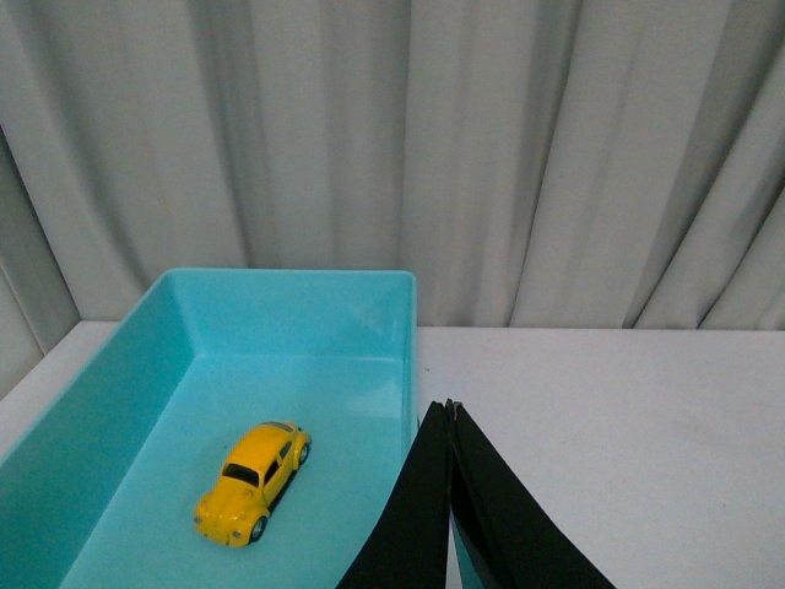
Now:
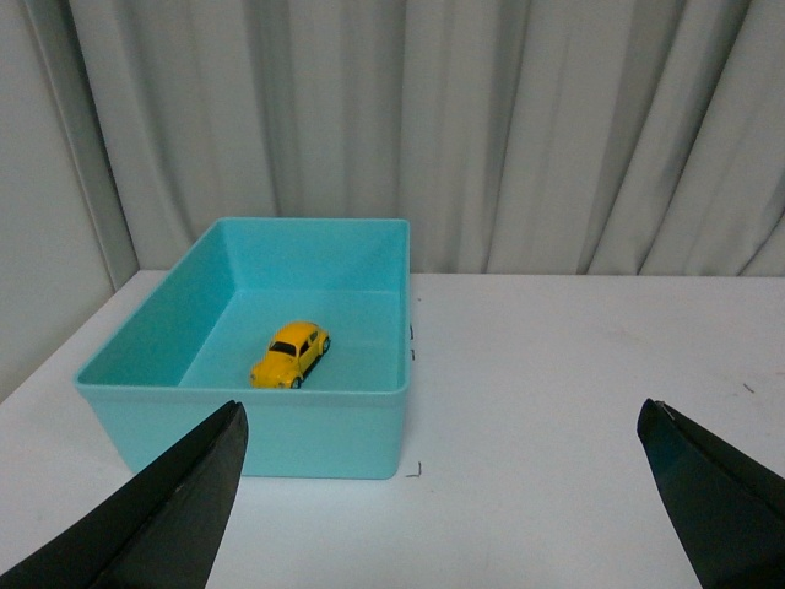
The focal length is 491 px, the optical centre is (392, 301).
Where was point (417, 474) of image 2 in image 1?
hidden
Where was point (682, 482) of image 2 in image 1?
on the gripper
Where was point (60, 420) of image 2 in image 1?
hidden
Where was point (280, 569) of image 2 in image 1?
out of view
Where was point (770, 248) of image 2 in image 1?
out of view
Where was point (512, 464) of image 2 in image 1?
hidden
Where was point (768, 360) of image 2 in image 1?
out of view
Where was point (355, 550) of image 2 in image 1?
out of view
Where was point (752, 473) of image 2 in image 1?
on the gripper
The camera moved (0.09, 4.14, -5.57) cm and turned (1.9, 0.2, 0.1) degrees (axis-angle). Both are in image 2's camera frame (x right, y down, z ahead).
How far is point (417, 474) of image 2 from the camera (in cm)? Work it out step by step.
In image 1: hidden, so can't triangulate
Depth ≈ 39.6 cm
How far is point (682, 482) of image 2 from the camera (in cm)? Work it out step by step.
In image 1: it moves with the camera, so can't triangulate
Depth ≈ 8.8 cm
